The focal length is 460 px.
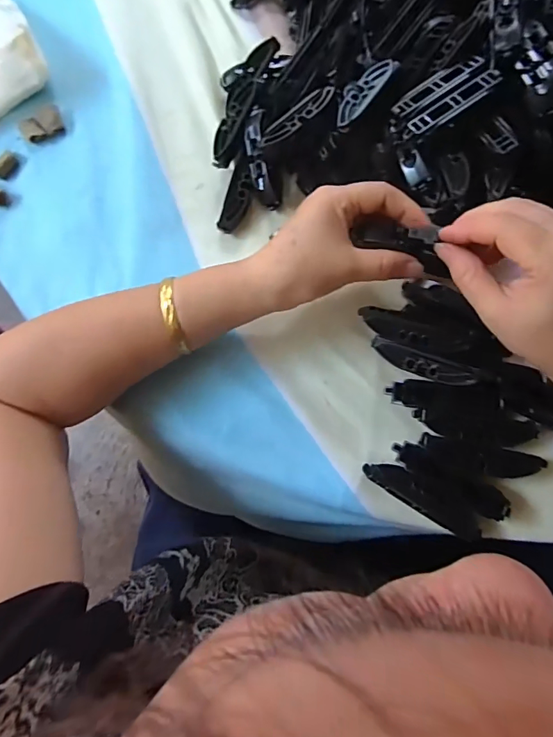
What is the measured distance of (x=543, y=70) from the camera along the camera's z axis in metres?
0.30

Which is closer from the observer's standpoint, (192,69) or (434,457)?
(434,457)

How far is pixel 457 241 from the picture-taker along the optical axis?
257 mm

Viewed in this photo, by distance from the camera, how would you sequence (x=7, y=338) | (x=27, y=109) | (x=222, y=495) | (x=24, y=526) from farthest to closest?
(x=27, y=109)
(x=222, y=495)
(x=7, y=338)
(x=24, y=526)

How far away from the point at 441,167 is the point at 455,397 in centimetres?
16.8

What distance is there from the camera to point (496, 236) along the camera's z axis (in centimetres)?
23.7

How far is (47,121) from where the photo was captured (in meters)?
0.39

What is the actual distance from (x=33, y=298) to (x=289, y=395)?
8.79 inches

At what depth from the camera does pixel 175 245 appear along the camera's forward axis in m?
0.37

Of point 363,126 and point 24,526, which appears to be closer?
point 24,526

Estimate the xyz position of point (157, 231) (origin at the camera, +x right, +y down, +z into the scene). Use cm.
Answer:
(-9.8, -11.5, 37.3)

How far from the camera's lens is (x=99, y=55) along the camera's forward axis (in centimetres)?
41.5

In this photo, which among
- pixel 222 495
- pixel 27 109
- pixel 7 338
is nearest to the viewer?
pixel 7 338

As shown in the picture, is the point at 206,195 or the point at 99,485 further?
the point at 99,485

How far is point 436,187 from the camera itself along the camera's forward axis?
318 mm

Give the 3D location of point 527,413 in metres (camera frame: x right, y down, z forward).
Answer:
(0.171, 0.030, 0.307)

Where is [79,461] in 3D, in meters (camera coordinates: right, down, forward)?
(-0.484, 0.225, 1.169)

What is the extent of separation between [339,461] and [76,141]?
358 millimetres

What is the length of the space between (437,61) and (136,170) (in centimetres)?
26.1

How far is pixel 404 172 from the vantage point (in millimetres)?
320

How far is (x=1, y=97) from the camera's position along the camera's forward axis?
0.39 metres

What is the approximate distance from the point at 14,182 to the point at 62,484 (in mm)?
270

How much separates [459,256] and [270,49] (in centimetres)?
25.5
